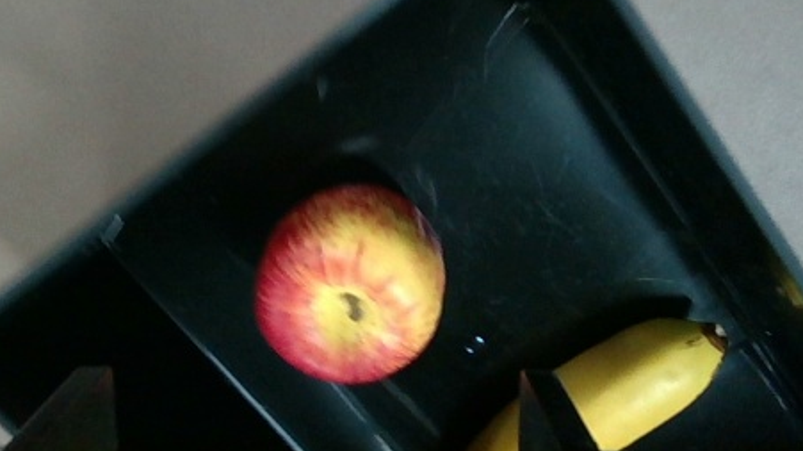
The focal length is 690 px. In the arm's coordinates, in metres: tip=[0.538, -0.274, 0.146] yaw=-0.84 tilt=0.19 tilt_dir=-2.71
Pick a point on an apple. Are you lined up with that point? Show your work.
Apple: at (351, 268)
Spot straight below the gripper: (344, 257)
Offset right in the image ≈ 0.002 m
Offset up in the image ≈ -0.005 m
Image right, in the arm's axes = (cos(yaw), sin(yaw)) = (cos(-0.84), sin(-0.84)) = (0.667, -0.745)
Image up, in the arm's axes = (-sin(yaw), cos(yaw)) = (0.745, 0.667)
Move = offset right × image right + offset up × image up = 0.002 × (0.667, -0.745) + (-0.005) × (0.745, 0.667) = (-0.002, -0.005) m
Goal = tip + move = (0.538, -0.274) + (-0.002, -0.005) = (0.536, -0.279) m
Distance to move = √((-0.002)² + (-0.005)²) = 0.005 m
Lined up (within 0.02 m)? 0.005 < 0.02, so yes
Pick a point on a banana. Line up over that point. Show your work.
Banana: at (629, 384)
Spot straight below the gripper: (344, 257)
Offset right in the image ≈ 0.117 m
Offset up in the image ≈ -0.072 m
Image right, in the arm's axes = (cos(yaw), sin(yaw)) = (cos(-0.84), sin(-0.84)) = (0.667, -0.745)
Image up, in the arm's axes = (-sin(yaw), cos(yaw)) = (0.745, 0.667)
Move = offset right × image right + offset up × image up = 0.117 × (0.667, -0.745) + (-0.072) × (0.745, 0.667) = (0.024, -0.135) m
Goal = tip + move = (0.538, -0.274) + (0.024, -0.135) = (0.562, -0.409) m
Distance to move = √(0.024² + (-0.135)²) = 0.137 m
Lined up before moving (within 0.02 m)? 0.137 ≥ 0.02, so no
